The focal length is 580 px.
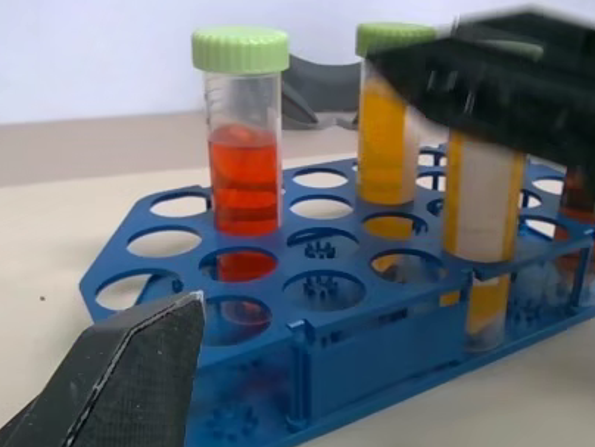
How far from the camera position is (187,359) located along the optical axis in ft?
0.30

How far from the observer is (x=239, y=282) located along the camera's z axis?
0.652 feet

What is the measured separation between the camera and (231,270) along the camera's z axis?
0.728ft

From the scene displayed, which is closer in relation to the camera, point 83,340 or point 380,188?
point 83,340

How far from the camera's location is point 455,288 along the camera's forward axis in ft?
0.65

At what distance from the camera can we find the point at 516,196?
207 millimetres

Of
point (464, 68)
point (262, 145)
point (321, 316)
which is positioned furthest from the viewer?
point (262, 145)

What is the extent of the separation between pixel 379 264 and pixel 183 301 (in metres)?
0.13

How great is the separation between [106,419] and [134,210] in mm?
205

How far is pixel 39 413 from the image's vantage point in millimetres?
63

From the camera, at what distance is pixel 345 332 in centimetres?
18.5

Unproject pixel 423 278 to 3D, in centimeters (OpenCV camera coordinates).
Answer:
(4.5, 1.9, 20.5)

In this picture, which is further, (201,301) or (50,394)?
(201,301)

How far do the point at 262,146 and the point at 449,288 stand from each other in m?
0.09

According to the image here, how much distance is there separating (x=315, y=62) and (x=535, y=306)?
45.9 cm

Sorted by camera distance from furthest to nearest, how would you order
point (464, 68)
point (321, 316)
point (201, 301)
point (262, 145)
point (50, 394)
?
point (262, 145) > point (321, 316) > point (464, 68) > point (201, 301) > point (50, 394)

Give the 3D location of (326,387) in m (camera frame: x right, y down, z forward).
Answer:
(0.009, 0.053, 0.188)

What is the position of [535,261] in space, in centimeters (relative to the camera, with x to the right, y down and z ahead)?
(9.0, 1.4, 21.5)

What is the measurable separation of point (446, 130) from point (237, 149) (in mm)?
88

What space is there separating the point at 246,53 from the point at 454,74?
0.271 ft

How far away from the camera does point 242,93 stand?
21.1 cm

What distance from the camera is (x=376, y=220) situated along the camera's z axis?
0.25 meters

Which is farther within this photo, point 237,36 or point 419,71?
point 237,36
